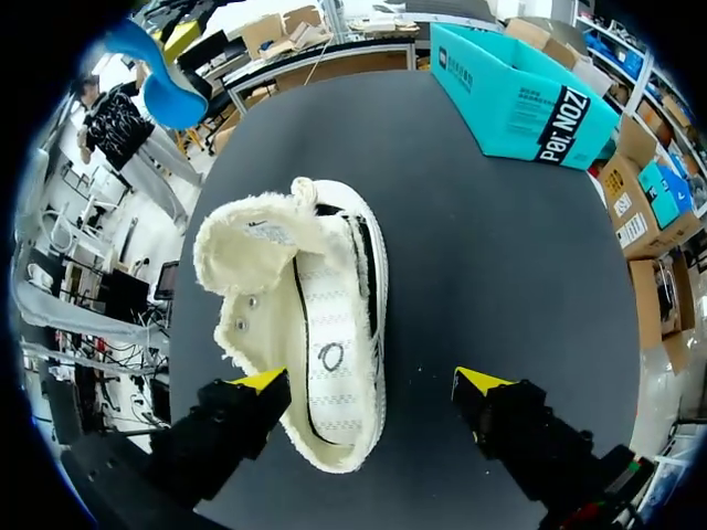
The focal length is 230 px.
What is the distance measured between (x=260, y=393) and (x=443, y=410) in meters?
0.17

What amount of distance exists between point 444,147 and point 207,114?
2.20m

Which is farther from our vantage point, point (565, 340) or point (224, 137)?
point (224, 137)

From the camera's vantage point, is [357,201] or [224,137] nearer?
[357,201]

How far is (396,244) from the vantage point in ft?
0.77

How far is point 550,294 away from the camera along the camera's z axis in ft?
0.64

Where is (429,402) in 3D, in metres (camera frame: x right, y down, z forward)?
(0.054, 0.108, 0.184)

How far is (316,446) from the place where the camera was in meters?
0.15

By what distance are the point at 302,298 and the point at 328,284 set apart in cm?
2.8

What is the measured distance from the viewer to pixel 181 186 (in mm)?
1615

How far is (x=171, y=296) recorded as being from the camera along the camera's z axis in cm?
76.2

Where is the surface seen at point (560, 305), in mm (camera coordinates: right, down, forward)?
(209, 25, 189)

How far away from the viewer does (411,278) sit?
221 mm

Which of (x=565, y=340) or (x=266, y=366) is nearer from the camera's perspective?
(x=266, y=366)

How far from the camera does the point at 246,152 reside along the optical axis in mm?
335

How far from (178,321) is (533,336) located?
17.37 inches

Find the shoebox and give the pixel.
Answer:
[524,95]

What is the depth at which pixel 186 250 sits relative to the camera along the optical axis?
0.28 m
